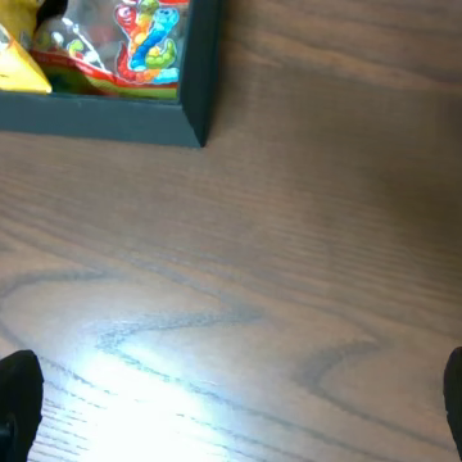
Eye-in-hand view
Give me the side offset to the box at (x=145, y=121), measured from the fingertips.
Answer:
left 0.057 m
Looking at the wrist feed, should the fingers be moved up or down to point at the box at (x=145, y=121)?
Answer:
up
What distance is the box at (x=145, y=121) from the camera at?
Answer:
0.255 m
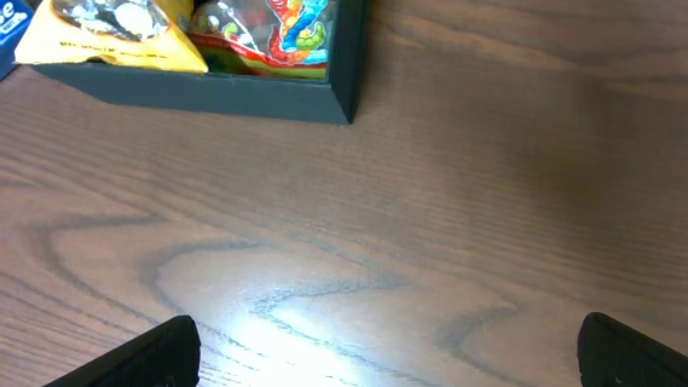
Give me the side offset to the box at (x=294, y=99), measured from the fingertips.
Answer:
left 0.060 m
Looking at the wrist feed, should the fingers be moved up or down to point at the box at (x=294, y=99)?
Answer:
up
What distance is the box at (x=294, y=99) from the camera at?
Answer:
0.258 m
